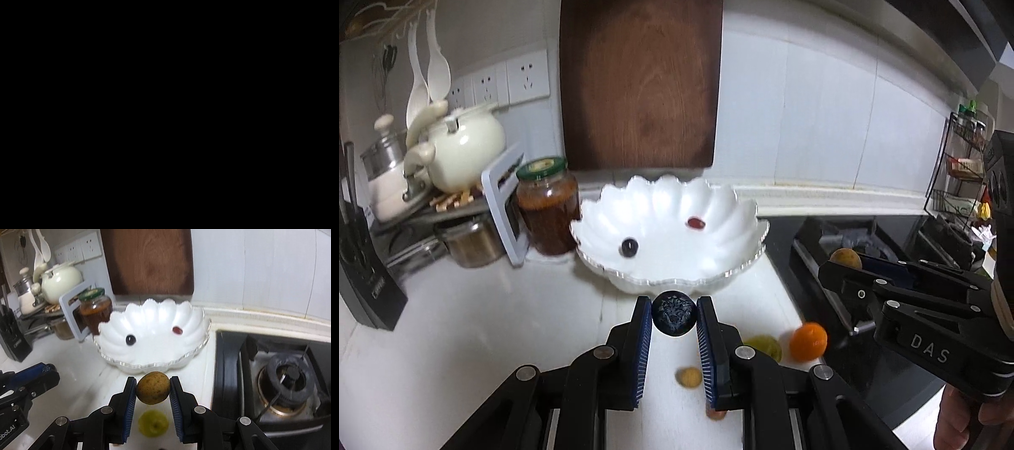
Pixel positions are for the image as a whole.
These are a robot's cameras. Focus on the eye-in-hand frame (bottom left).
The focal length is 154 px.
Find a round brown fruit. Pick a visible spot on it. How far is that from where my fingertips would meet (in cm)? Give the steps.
Where the fingertips would meet: pixel (153, 381), depth ≈ 12.9 cm
Round brown fruit: pixel (153, 387), depth ≈ 10.6 cm
Forward = object depth - fingertip depth = 10.6 - 12.9 = -2.3 cm
Right of the fingertips ≈ 0.0 cm
Down from the fingertips ≈ -0.2 cm
Distance = sqrt(forward^2 + right^2 + down^2) = sqrt((-2.3)^2 + 0.0^2 + (-0.2)^2) = 2.3 cm
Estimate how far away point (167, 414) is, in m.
0.25
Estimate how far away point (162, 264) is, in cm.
38.4
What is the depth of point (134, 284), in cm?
45.2
